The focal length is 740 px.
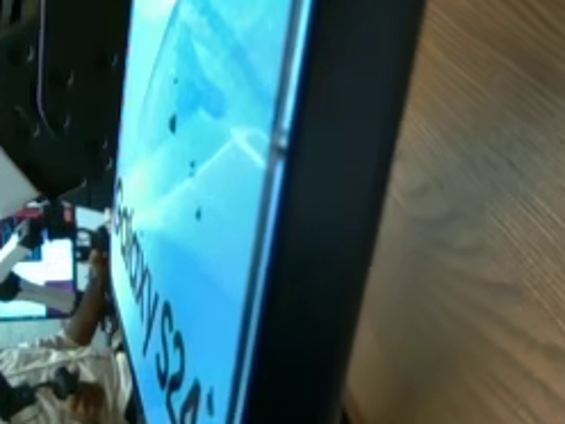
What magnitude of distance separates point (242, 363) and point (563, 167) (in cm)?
28.6

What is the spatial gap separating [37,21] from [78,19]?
0.048 ft

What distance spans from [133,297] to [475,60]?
1.032ft

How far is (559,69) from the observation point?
315 millimetres

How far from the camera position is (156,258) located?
0.252 ft

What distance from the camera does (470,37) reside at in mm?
378

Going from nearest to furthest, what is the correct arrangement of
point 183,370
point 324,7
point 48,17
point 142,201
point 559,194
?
point 324,7 < point 183,370 < point 142,201 < point 48,17 < point 559,194

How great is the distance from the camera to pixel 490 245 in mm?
360

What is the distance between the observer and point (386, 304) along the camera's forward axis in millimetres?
469

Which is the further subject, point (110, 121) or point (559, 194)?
point (559, 194)

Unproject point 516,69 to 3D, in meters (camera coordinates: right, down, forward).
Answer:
(0.101, -0.063, 0.343)

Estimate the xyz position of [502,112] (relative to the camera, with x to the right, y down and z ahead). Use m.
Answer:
(0.098, -0.045, 0.352)

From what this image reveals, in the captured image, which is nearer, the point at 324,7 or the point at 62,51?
the point at 324,7

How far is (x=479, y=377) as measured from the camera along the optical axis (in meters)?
0.37

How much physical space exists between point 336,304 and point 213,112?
0.80 inches

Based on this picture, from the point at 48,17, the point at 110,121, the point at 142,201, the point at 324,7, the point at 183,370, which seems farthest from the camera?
the point at 110,121

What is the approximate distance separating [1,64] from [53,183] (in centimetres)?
4.2

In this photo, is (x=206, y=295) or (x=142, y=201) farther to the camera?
(x=142, y=201)

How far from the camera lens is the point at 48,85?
205 mm

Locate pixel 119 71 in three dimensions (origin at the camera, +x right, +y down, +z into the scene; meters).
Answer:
(-0.047, -0.040, 0.208)

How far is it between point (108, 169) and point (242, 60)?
0.18 m

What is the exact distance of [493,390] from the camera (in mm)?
357

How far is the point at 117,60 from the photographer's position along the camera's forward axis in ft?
0.67
